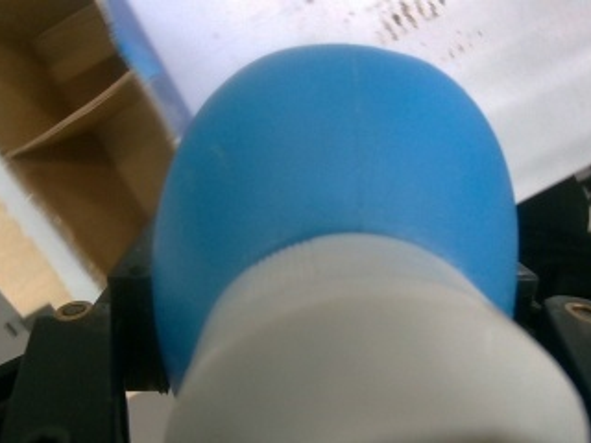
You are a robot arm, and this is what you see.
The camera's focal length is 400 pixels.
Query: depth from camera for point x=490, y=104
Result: Approximately 433 mm.
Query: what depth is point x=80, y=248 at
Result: Approximately 259 mm.
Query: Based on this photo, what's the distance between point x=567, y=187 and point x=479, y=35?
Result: Approximately 281 mm.
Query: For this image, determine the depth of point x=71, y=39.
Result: Approximately 351 mm.
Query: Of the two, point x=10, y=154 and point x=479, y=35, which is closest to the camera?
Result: Point x=10, y=154.
